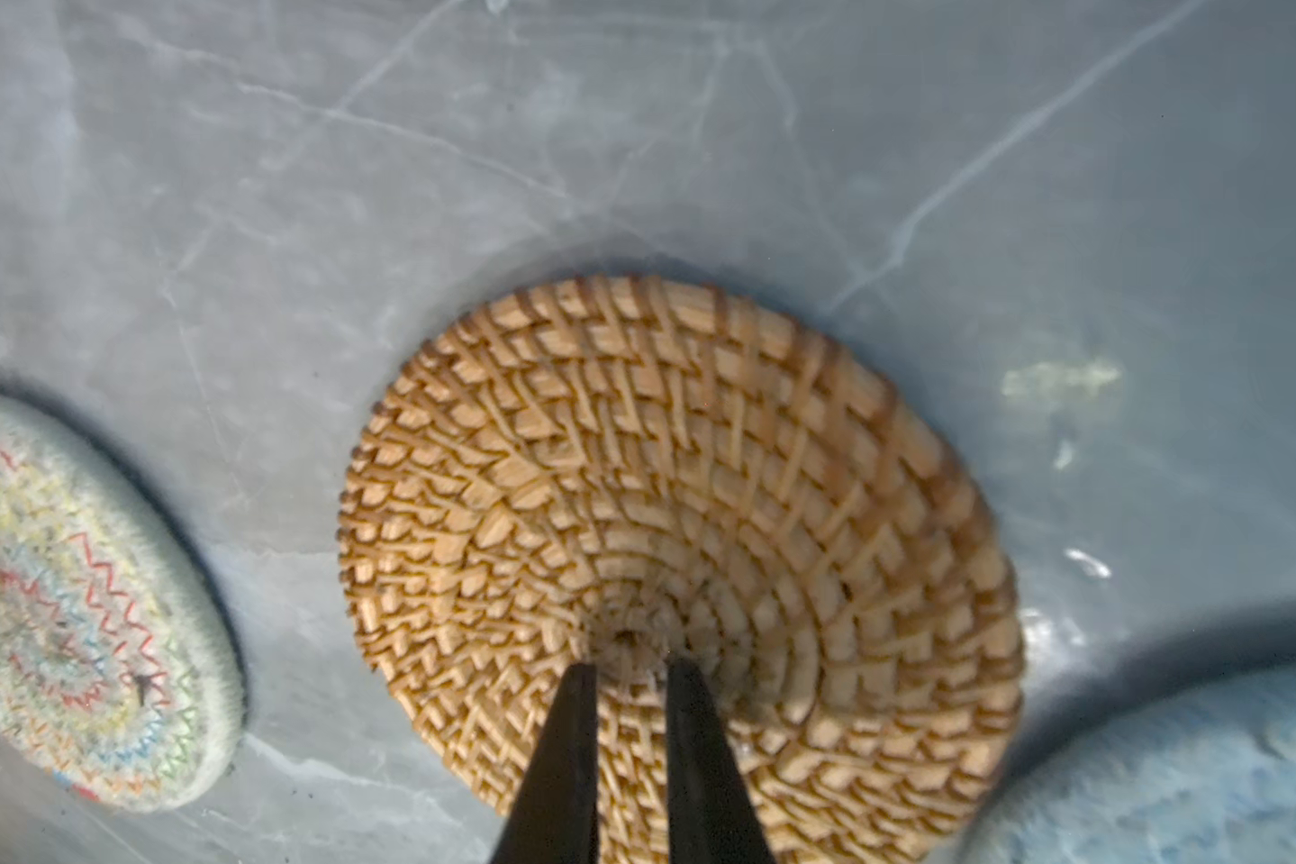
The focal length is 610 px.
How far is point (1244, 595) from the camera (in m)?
0.075
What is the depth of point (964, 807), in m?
0.087
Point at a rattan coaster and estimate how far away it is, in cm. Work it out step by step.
Position in the image: (639, 479)
Edges: (374, 411), (996, 764)
Size in the image = √((996 − 374)² + (764 − 411)²) = 715 px
True size ≈ 10.3 cm
Distance from the camera = focal length × true size / size in the image = 610 × 10.3 / 715 = 8.8 cm
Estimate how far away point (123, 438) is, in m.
0.120
